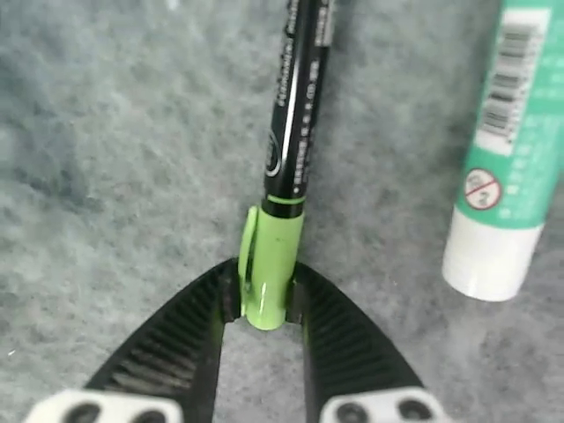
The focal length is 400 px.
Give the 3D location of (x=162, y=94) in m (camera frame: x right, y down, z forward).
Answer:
(-0.033, -0.030, 0.103)

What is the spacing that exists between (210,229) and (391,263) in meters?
0.057

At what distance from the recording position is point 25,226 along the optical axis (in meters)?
0.121

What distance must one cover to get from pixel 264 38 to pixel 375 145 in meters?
0.039

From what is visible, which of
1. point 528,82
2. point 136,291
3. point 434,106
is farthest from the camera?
point 136,291

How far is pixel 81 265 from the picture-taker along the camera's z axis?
0.126 meters

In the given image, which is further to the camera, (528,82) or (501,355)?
(501,355)

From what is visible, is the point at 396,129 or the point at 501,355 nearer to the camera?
the point at 396,129

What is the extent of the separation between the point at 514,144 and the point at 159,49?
86 mm

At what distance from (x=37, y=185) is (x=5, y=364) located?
0.258ft

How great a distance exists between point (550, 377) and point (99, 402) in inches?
5.76

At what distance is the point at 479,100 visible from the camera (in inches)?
3.99

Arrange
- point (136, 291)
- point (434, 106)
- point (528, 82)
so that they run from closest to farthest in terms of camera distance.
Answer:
1. point (528, 82)
2. point (434, 106)
3. point (136, 291)

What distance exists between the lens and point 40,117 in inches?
4.18

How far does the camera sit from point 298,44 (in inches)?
3.32

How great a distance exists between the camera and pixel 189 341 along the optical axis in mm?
92

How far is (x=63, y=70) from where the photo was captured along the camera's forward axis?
0.101m

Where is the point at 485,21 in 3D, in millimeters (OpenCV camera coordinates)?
(46, -45, 94)

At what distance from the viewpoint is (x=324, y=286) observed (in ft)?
0.368

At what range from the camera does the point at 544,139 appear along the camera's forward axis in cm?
8.6

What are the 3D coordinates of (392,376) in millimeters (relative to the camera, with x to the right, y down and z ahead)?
(21, 34, 83)

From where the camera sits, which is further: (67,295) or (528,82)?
(67,295)

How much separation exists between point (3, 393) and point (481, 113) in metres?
0.193
